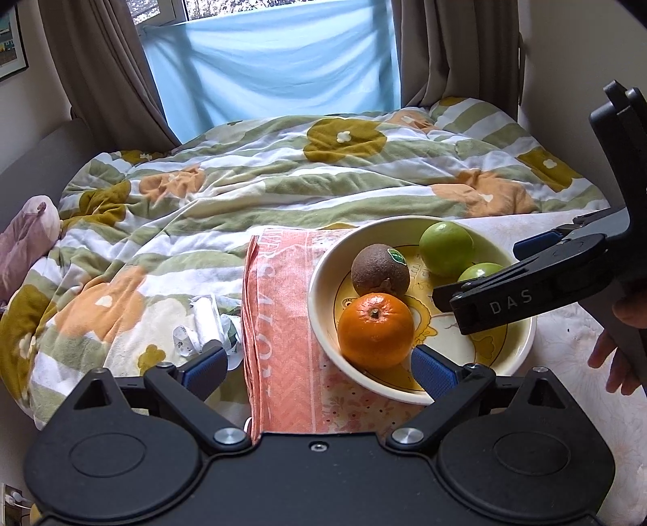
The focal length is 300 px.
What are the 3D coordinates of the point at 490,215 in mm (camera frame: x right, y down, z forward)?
(395, -152, 603)

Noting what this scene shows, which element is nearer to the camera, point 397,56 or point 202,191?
point 202,191

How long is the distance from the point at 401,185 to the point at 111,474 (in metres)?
0.789

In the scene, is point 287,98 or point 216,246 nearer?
point 216,246

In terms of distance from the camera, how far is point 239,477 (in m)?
0.049

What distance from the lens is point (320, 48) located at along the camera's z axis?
1.082 metres

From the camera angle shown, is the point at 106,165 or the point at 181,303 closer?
the point at 181,303

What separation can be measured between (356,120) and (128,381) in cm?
99.4

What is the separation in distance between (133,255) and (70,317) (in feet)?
0.836

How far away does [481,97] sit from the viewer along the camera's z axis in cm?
106.1

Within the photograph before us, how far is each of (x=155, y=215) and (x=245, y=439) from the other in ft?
2.978

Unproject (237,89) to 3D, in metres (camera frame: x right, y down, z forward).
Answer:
(-0.391, -0.913, 1.188)

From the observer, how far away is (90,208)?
78.1 cm

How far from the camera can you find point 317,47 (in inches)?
42.36

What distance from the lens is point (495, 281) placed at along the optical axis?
0.127 metres

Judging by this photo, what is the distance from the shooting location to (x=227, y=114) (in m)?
1.270

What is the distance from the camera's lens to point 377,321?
0.203m

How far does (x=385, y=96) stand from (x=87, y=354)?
1.548 meters

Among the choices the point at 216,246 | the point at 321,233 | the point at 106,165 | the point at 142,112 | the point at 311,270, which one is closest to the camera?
the point at 311,270

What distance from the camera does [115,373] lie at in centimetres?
46.0

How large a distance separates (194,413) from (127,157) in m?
1.361

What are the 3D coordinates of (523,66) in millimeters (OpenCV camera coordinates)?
(949, -994, 881)

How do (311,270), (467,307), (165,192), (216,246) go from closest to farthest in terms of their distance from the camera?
(467,307) → (311,270) → (216,246) → (165,192)
